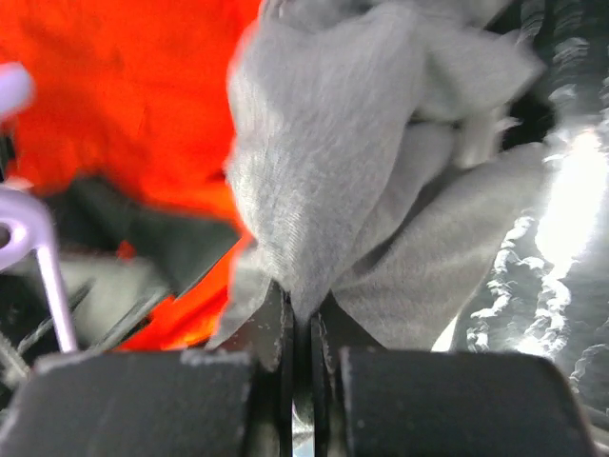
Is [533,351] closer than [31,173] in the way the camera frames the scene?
No

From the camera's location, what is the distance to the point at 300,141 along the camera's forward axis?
119 mm

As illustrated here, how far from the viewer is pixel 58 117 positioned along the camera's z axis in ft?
1.053

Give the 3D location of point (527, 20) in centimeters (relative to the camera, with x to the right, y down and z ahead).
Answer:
(17.5, -16.9, 29.4)

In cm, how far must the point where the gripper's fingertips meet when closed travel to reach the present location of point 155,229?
11.6

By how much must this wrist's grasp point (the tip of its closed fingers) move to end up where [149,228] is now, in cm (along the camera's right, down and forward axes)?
(-9.3, -2.2, 7.3)

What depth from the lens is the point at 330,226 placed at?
11.1cm

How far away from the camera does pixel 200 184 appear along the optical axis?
45.7 cm

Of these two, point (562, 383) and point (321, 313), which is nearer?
point (562, 383)

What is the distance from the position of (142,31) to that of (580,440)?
1.299 feet

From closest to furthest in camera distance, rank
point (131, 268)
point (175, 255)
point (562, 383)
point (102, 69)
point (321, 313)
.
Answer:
point (562, 383), point (321, 313), point (131, 268), point (175, 255), point (102, 69)

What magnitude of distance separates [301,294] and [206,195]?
389 millimetres

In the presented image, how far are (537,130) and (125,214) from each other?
0.335m

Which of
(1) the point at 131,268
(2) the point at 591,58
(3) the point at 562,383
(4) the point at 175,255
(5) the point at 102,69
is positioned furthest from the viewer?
(5) the point at 102,69

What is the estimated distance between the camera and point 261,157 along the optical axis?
0.118 meters

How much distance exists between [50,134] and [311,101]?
307 millimetres

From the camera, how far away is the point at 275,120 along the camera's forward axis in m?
0.123

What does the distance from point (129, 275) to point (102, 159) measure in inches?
10.49

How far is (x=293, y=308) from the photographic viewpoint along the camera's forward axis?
0.335ft

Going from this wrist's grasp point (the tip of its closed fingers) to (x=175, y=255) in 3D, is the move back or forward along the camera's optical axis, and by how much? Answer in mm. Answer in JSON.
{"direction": "forward", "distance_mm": 67}

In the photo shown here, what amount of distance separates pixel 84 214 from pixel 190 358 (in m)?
0.242

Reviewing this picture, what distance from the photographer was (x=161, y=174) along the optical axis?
42.1 centimetres

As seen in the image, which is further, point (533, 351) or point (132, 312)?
point (533, 351)

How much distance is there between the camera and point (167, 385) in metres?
0.033

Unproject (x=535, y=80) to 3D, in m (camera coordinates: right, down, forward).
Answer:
(0.189, -0.127, 0.307)

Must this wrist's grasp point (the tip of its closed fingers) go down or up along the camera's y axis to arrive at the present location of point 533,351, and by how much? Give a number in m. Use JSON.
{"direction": "down", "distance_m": 0.112}

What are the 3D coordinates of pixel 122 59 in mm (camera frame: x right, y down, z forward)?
(-165, -154, 328)
